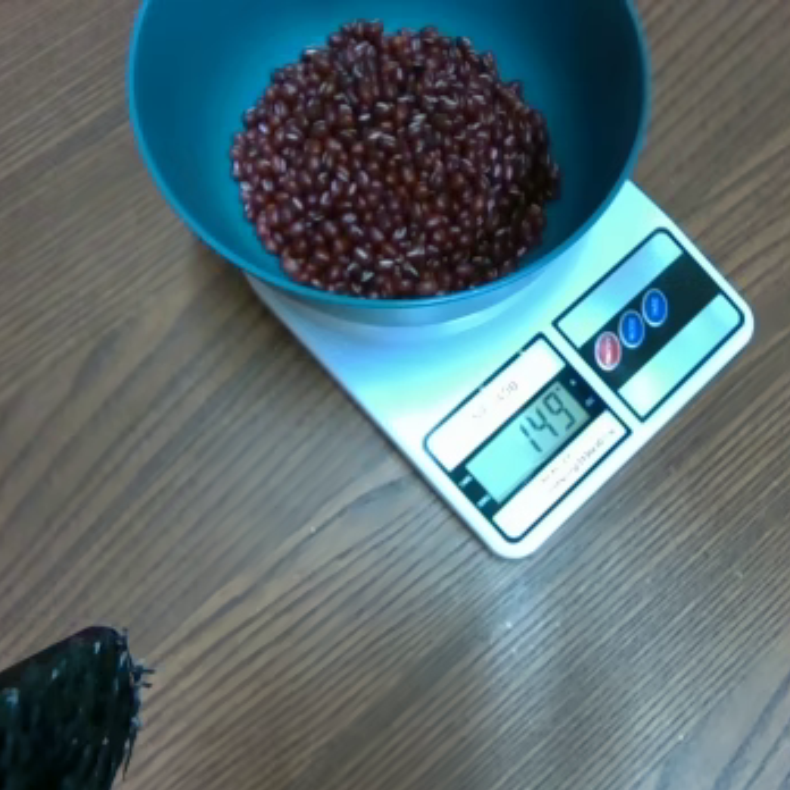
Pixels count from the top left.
State the gripper-frame displacement from the fingertips to the blue bowl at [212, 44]. Reply in plain English. 103 millimetres to the left, 75 millimetres up and 226 millimetres forward to get there.
Is the white scale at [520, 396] located at the right of the gripper, in this picture? Yes
With 89 millimetres more along my pointing direction, would I still be short of the white scale? Yes
